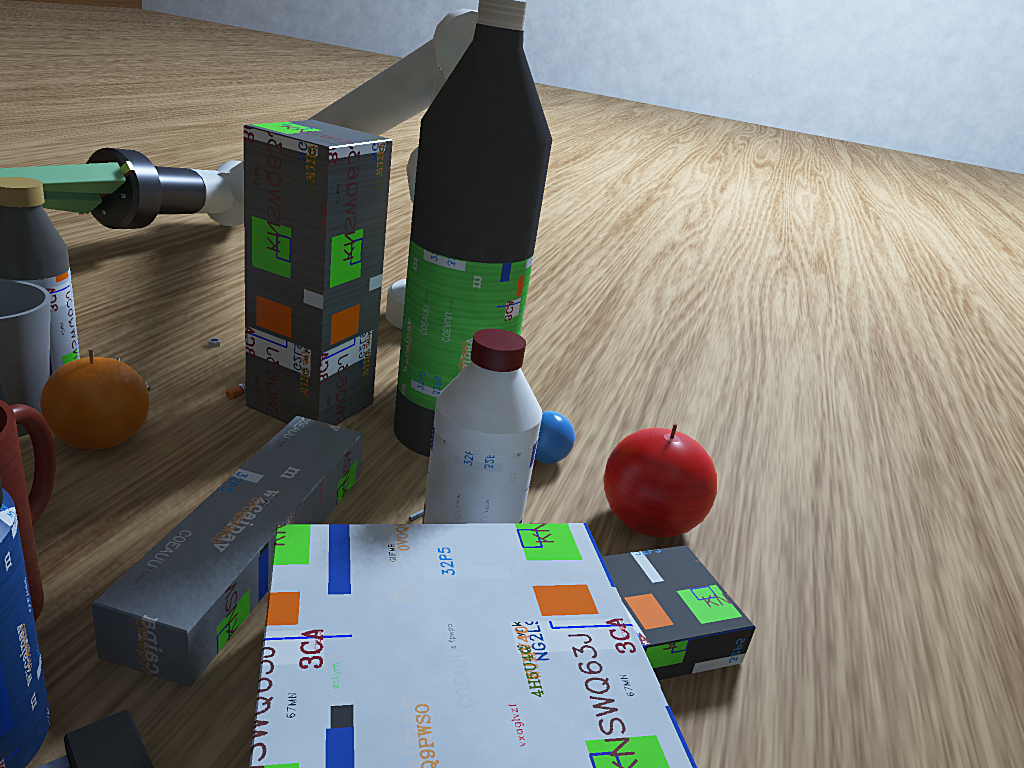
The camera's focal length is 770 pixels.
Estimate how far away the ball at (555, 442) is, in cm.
56.6
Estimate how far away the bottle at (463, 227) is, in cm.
51.5
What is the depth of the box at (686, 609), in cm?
42.9
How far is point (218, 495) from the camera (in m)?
0.438
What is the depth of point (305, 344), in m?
0.547
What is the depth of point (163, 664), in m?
0.360
